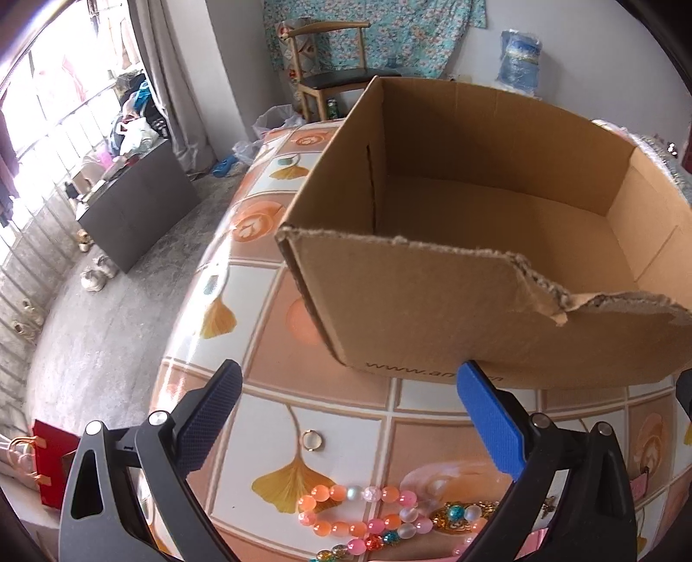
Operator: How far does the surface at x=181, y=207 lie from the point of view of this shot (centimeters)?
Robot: 106.4cm.
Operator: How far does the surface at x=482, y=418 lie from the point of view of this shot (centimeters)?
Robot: 7.8cm.
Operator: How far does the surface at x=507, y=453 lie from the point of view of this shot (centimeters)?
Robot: 5.7cm.
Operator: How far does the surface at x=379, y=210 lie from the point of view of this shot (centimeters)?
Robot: 21.1cm.
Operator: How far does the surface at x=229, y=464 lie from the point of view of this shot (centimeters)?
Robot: 12.1cm.
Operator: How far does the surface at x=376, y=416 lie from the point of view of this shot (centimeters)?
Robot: 13.4cm.
